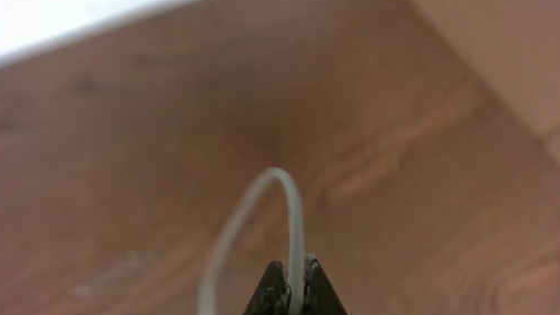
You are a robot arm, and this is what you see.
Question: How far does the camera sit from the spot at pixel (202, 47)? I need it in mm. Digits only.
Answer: 484

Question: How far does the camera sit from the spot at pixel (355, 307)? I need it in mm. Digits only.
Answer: 355

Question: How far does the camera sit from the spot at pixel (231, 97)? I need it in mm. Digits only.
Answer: 453

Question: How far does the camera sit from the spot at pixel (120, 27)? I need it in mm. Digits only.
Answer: 491

